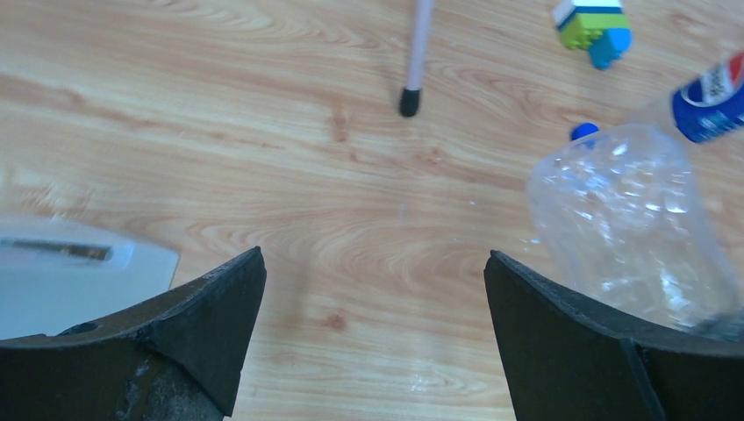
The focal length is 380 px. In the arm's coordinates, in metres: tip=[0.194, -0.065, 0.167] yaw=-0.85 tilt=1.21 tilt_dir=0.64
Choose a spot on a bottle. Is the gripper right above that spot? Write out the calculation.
Bottle: at (696, 114)
Spot straight below the gripper: (333, 297)
Gap right in the picture ≈ 0.300 m
Gap up in the picture ≈ 0.155 m
Picture right, in the arm's axes = (cos(yaw), sin(yaw)) = (cos(-0.85), sin(-0.85)) = (0.660, -0.751)
Picture up, in the arm's axes = (-sin(yaw), cos(yaw)) = (0.751, 0.660)
Move = gap right × picture right + gap up × picture up = 0.300 × (0.660, -0.751) + 0.155 × (0.751, 0.660) = (0.314, -0.123) m
Goal = tip + move = (0.194, -0.065) + (0.314, -0.123) = (0.508, -0.188) m
Distance to move = √(0.314² + (-0.123)²) = 0.337 m
Lined up (within 0.02 m)? 0.337 ≥ 0.02, so no
